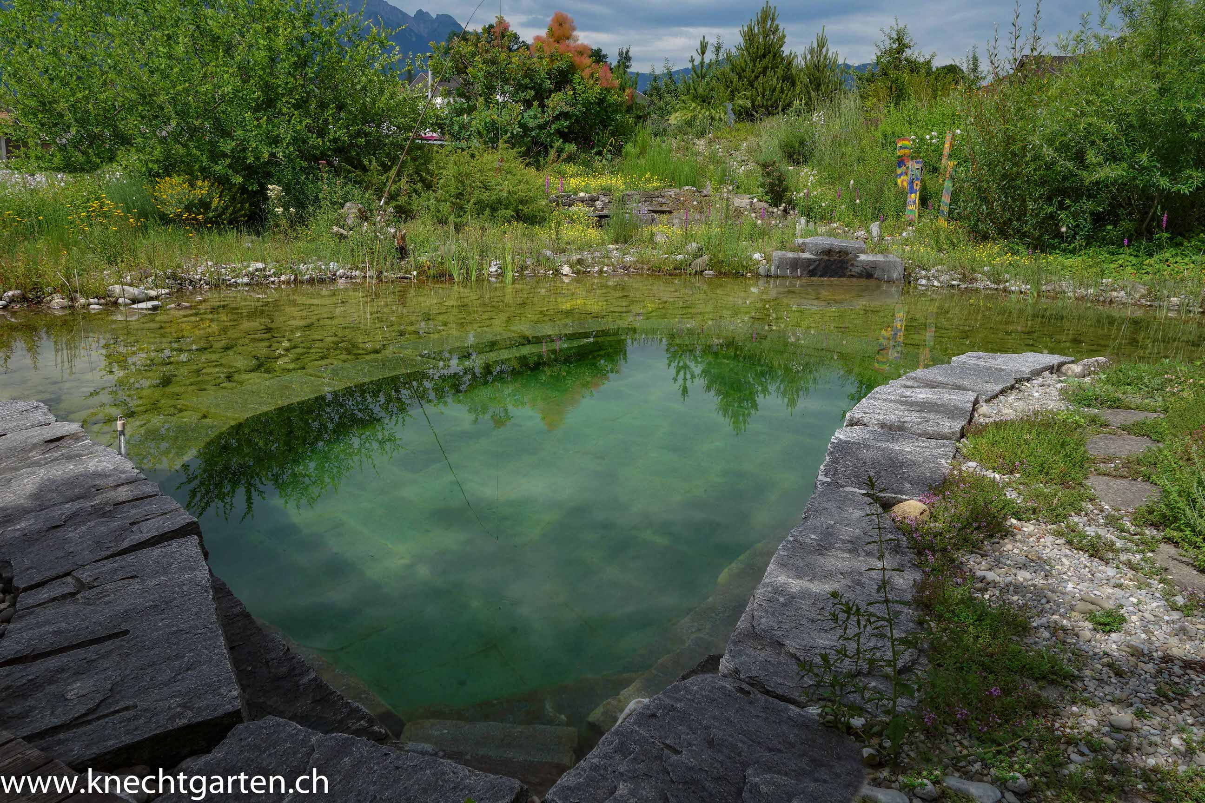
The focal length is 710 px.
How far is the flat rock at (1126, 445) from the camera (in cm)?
318.2
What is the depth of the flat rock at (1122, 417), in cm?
356.8
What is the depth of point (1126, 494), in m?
2.74
